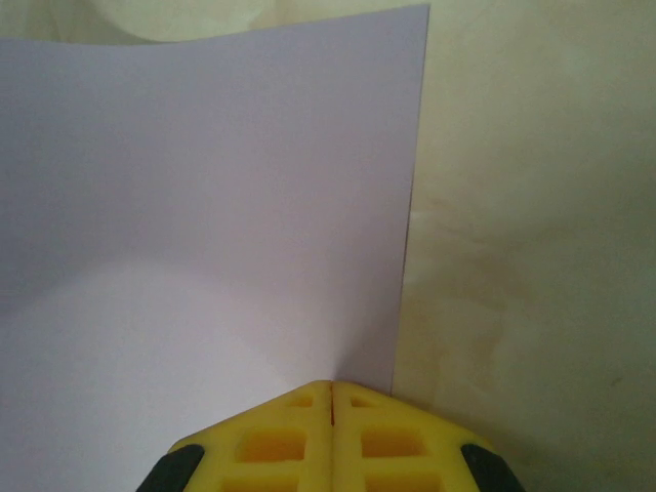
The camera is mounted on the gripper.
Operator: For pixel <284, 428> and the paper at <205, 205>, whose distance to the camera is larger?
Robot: The paper at <205, 205>
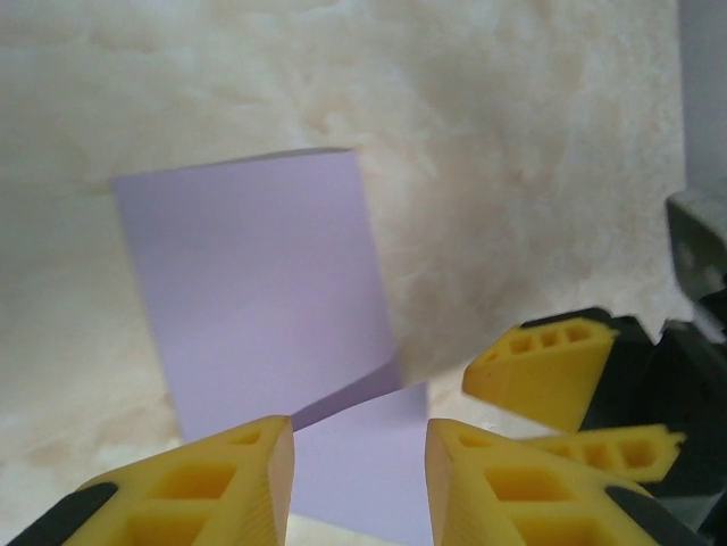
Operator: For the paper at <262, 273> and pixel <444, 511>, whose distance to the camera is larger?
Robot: The paper at <262, 273>
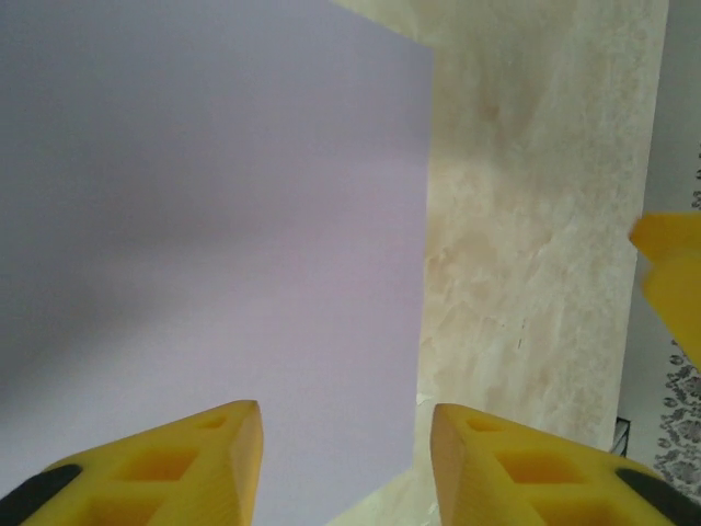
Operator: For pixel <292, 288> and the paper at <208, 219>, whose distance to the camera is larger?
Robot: Pixel <292, 288>
